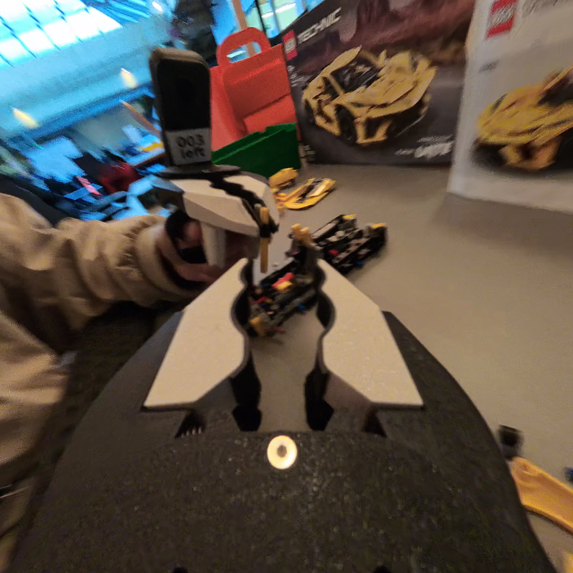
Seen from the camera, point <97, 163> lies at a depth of 271.7cm.
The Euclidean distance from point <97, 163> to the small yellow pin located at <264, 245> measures 360.7cm.
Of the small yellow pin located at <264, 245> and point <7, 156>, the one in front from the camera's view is the small yellow pin located at <264, 245>.
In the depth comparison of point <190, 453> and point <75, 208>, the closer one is point <190, 453>.
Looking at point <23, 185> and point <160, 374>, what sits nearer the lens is point <160, 374>.
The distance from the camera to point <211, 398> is 6.4cm.
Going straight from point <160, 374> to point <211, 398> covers 1.8cm.
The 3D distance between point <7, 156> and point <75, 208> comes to 227.5cm.
